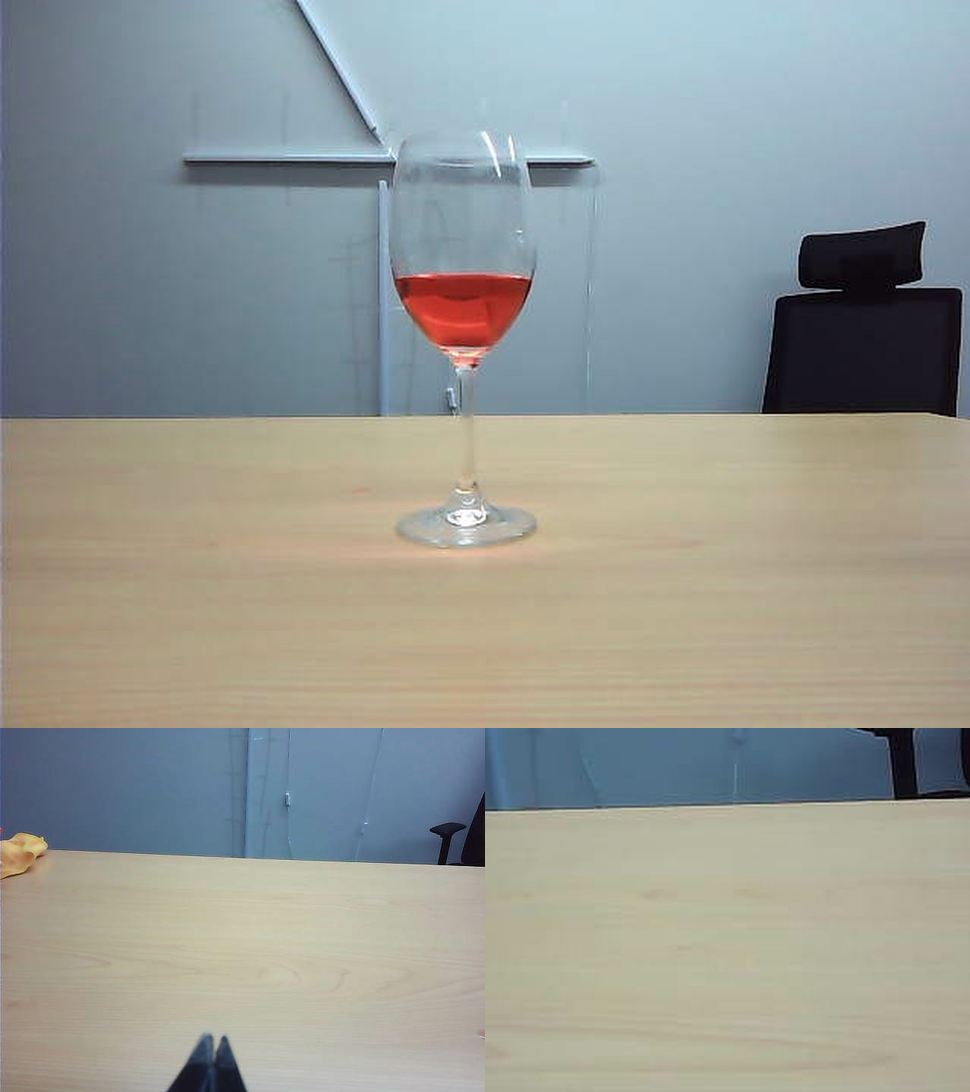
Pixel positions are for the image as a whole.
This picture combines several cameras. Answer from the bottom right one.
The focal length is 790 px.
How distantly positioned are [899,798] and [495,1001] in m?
1.368

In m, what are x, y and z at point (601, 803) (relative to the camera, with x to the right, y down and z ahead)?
(-0.315, -0.268, 1.949)

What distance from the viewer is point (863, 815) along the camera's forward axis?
0.693m

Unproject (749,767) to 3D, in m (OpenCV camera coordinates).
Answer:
(0.052, -0.343, 1.891)

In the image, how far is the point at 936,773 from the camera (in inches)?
74.24

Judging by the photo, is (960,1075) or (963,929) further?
(963,929)

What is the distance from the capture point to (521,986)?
0.455 metres

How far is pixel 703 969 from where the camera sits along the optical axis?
18.46 inches

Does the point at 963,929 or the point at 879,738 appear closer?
the point at 963,929

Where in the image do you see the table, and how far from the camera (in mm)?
(617,977), 465 mm

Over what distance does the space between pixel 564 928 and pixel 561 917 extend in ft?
0.051

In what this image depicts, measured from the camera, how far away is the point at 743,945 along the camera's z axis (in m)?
0.493

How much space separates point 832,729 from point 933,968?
145.8cm

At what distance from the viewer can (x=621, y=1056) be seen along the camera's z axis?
15.59 inches

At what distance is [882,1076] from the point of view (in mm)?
380

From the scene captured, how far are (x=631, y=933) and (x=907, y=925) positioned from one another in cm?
17.6

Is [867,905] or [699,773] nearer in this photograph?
[867,905]

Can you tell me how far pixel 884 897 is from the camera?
1.799ft
